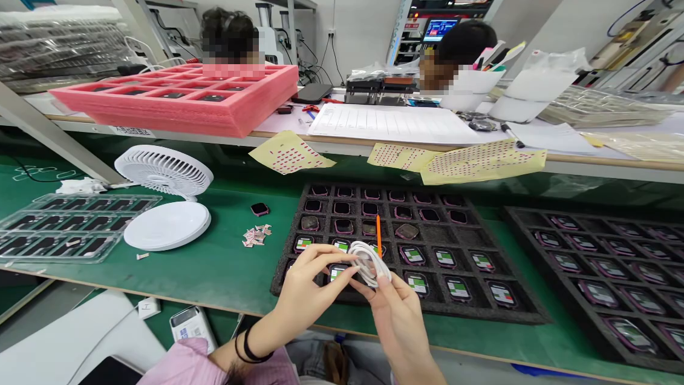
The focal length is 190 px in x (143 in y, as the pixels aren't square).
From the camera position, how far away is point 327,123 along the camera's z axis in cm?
38.3

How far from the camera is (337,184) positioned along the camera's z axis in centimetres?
54.8

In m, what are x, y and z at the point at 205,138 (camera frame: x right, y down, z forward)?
(-0.296, -0.155, 0.387)

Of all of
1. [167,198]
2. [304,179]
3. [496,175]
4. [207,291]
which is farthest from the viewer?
[304,179]

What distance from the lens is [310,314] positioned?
0.657 ft

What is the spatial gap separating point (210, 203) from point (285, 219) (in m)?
0.225

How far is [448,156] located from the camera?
0.375 meters

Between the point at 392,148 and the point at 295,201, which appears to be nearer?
the point at 392,148

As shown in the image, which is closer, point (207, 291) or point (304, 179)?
point (207, 291)

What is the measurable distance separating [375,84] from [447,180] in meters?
0.349

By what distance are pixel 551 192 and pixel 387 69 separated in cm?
132.9

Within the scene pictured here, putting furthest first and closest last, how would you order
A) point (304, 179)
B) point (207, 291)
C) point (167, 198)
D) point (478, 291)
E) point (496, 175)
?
point (304, 179)
point (167, 198)
point (496, 175)
point (478, 291)
point (207, 291)

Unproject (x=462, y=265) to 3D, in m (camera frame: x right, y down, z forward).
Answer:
(0.234, 0.190, 0.405)

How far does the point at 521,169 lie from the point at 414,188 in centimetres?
22.3

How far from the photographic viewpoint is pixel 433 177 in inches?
16.93

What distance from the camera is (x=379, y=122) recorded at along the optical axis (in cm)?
40.4

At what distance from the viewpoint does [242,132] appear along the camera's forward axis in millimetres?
323

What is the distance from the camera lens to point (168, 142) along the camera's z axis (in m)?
0.831

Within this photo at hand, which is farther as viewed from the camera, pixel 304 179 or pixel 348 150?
pixel 304 179

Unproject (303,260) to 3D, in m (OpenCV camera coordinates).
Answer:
(-0.048, 0.111, 0.232)

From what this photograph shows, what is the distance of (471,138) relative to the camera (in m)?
0.363

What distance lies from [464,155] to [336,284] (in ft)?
1.158

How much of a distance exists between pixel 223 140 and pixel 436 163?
43.7cm
